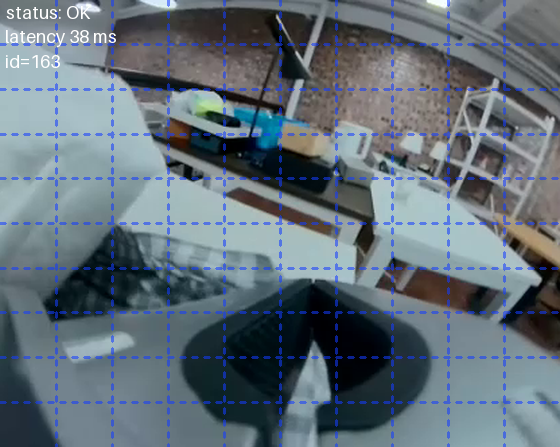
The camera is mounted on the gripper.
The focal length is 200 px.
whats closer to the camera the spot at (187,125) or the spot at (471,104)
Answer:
The spot at (187,125)
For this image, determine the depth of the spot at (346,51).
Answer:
6.2 ft
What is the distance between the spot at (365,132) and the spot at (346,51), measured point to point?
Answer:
6.4 ft
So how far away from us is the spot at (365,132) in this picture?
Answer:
3.1 ft
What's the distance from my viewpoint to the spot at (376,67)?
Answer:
6.1 ft
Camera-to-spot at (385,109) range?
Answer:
6.7 ft
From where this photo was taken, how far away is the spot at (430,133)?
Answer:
6.4 ft
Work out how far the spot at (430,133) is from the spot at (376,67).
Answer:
3.6 ft
